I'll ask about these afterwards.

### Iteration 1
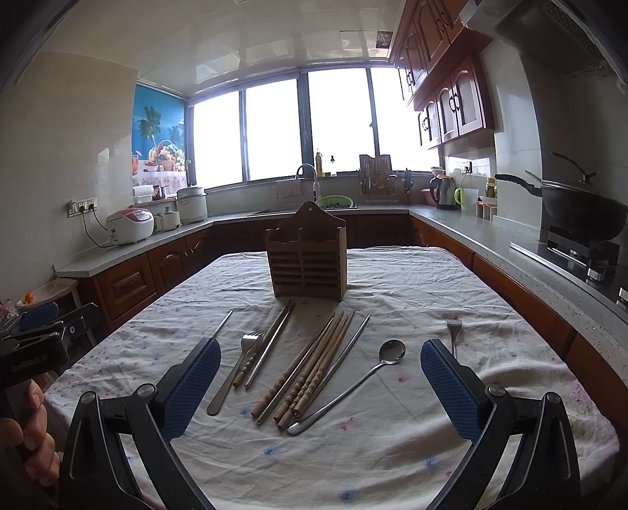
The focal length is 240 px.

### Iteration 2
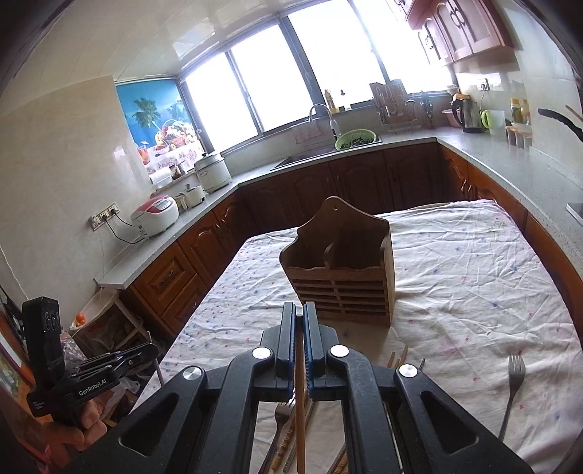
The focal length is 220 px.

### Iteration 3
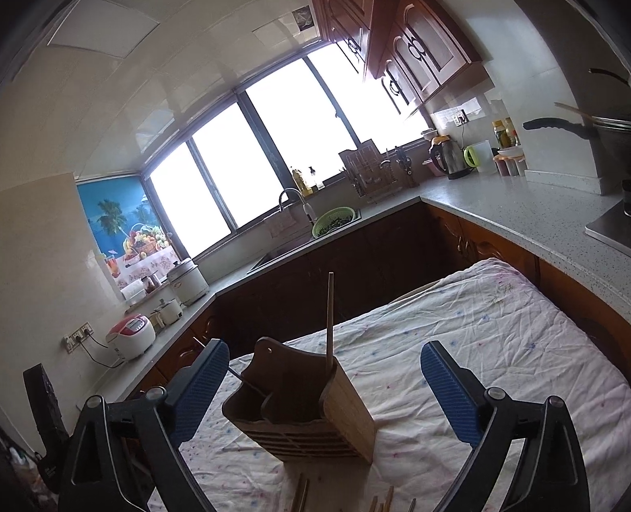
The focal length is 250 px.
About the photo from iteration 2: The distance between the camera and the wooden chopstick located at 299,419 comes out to 9.5 centimetres.

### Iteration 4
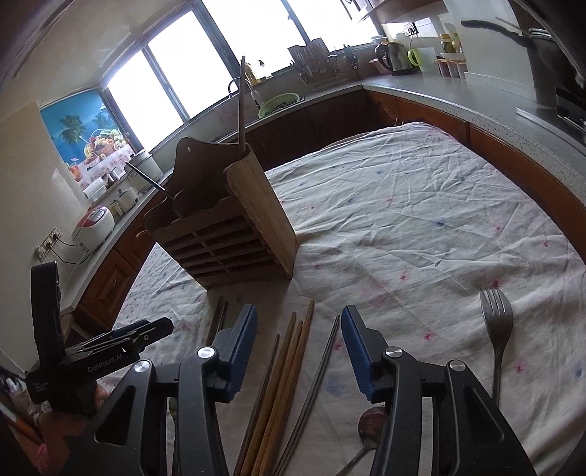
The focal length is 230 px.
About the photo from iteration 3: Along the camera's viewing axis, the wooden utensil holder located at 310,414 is 22.3 centimetres out.
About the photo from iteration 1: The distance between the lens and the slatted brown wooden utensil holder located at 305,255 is 44.8 centimetres.
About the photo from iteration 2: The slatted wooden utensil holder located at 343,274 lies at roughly 28.1 centimetres from the camera.
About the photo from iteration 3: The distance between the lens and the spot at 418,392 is 28.6 centimetres.
